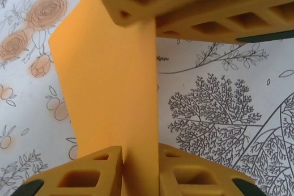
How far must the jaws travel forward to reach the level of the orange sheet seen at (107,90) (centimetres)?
3.2
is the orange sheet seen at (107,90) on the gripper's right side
No.
